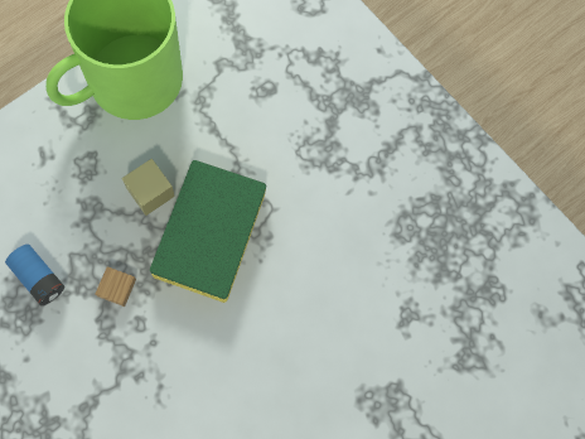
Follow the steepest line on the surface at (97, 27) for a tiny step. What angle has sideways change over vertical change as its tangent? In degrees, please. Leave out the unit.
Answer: 0
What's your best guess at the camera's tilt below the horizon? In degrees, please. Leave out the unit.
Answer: 74
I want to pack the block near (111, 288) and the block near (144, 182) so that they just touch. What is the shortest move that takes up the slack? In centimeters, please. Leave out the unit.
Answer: 5.7
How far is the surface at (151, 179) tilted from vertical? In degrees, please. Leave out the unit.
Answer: 90
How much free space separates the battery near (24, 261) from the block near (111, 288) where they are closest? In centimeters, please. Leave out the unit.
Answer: 2.8
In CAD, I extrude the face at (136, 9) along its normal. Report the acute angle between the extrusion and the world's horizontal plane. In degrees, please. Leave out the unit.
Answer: 0
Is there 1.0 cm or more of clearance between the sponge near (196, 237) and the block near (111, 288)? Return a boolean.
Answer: True
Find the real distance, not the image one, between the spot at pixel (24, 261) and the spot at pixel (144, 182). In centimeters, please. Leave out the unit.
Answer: 12.3
